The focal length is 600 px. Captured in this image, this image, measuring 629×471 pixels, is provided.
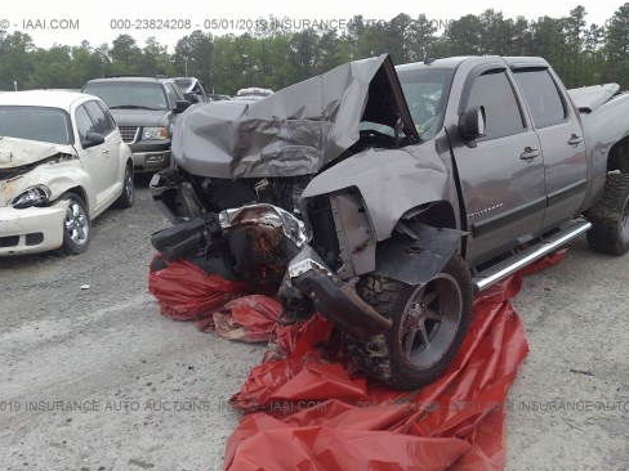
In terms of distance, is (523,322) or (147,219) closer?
(523,322)

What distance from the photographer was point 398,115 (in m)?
3.85

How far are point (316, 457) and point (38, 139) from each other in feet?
20.0

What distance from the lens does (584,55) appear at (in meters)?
78.2

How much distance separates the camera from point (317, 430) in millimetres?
2646

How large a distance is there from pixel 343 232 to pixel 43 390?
2124 mm

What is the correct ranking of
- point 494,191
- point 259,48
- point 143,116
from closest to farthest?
point 494,191
point 143,116
point 259,48

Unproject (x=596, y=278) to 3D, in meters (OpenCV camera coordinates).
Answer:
(2.66, 0.41, 5.54)

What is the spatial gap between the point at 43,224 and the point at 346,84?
12.5 feet

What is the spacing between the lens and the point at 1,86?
58317 millimetres

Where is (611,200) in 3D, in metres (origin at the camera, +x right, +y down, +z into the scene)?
(3.01, -0.36, 5.96)

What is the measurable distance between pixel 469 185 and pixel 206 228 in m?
1.88

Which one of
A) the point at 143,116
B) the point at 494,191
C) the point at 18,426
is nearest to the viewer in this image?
the point at 18,426

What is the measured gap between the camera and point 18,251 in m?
6.07

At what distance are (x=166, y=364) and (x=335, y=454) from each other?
191 cm

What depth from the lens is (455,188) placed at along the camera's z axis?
12.7ft

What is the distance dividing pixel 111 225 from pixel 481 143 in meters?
5.55

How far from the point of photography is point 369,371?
10.8 ft

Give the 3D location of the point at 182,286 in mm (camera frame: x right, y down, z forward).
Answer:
(-1038, 403, 4808)

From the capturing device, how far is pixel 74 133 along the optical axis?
7.43 meters

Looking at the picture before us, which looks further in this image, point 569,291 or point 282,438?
point 569,291

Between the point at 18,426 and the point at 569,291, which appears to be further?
the point at 569,291

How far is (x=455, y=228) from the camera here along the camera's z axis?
390 cm
